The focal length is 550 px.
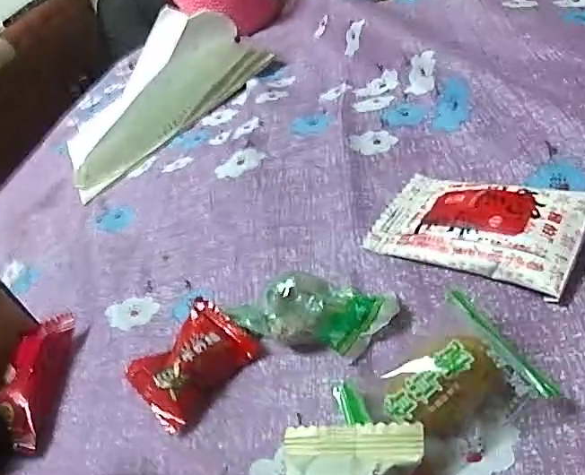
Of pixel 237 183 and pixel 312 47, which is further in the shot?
pixel 312 47

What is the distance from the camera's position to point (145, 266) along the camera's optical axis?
258 mm

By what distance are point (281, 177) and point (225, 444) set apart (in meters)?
0.131

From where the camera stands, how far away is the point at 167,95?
37.2 centimetres

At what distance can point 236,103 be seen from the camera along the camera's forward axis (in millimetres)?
367

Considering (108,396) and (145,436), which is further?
(108,396)

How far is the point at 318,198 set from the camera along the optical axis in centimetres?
22.6

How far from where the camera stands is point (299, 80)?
0.344 m

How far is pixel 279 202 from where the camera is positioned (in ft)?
0.778

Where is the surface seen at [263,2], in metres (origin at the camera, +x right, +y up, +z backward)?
(-0.029, 0.220, -0.478)

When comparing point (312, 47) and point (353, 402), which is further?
point (312, 47)

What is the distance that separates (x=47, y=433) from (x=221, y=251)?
108mm

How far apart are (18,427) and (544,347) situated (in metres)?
0.202

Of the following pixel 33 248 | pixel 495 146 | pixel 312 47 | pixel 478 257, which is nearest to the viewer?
pixel 478 257

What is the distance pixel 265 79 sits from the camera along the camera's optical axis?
37.0 centimetres

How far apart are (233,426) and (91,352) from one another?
98mm

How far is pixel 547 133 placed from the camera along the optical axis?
176mm

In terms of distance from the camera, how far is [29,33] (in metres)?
1.490

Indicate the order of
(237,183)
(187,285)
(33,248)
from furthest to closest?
(33,248), (237,183), (187,285)

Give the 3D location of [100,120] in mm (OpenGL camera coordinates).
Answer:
(-180, 117, -495)

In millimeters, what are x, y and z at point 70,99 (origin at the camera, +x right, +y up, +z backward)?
(-680, 454, -1587)

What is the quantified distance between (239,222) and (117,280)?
70mm
